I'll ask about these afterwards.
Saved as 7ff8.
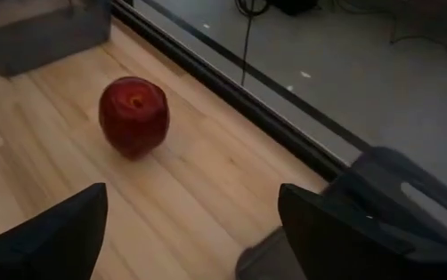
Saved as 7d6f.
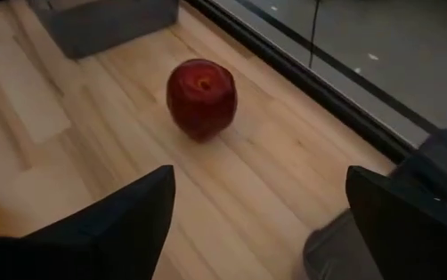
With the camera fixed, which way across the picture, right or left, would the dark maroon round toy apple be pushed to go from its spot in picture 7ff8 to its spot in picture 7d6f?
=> right
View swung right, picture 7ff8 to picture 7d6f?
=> no
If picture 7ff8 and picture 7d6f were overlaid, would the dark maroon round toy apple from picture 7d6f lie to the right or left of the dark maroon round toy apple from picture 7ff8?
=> right
